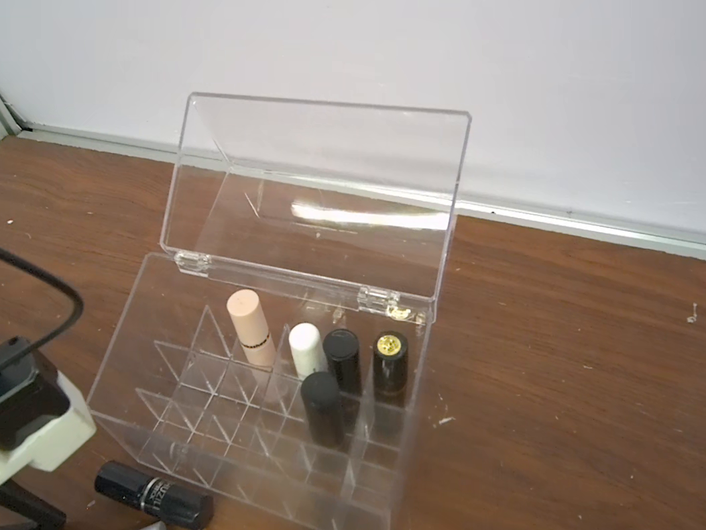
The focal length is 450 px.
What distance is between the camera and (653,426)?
30.3 centimetres

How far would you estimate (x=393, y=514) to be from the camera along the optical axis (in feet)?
0.860

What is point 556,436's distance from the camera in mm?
299

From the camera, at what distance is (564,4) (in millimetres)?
337

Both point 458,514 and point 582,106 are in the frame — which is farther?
point 582,106

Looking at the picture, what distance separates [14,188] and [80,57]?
7.07 inches

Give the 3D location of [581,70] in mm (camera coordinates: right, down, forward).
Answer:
(162, -129, 359)

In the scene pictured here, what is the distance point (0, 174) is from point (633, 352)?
734mm

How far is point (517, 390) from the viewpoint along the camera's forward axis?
323 millimetres

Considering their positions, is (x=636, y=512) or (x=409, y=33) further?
(x=409, y=33)

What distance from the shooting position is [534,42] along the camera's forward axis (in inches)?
14.10

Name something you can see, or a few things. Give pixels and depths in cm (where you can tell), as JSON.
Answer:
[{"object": "organizer", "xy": [293, 502]}, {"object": "gold-topped black tube", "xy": [389, 365], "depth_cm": 25.1}, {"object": "beige tube", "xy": [249, 335], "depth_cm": 26.7}, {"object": "white tube", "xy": [306, 347], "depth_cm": 26.1}, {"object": "banded black lipstick", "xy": [153, 495], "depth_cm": 26.2}]

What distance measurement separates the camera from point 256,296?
0.887ft

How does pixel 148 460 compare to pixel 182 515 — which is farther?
pixel 148 460

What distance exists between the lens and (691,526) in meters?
0.259

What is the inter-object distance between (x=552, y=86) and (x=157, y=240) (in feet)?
1.248

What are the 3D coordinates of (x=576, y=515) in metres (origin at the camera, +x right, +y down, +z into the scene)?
(0.129, 0.137, 0.264)

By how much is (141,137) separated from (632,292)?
55.1cm
